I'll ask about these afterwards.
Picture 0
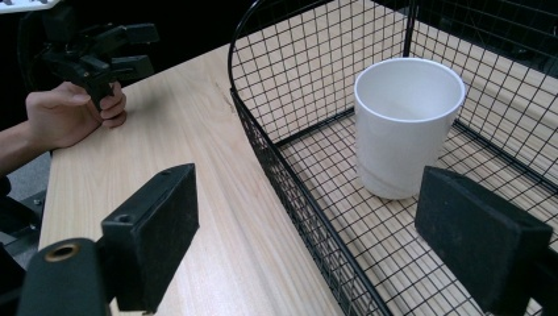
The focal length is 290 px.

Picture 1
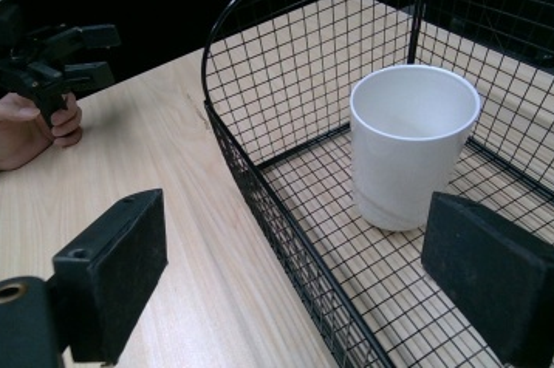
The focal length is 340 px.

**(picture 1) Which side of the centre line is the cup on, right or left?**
right

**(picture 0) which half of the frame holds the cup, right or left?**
right

